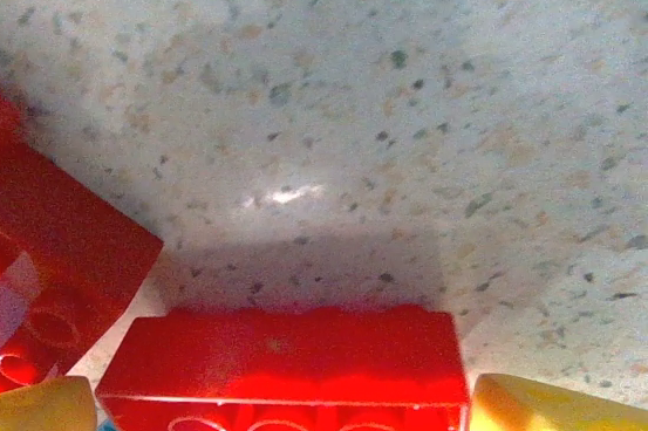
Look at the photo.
Q: how far are the fingertips from the red brick @ (284, 404)? A rough figure will do.
About 11 mm.
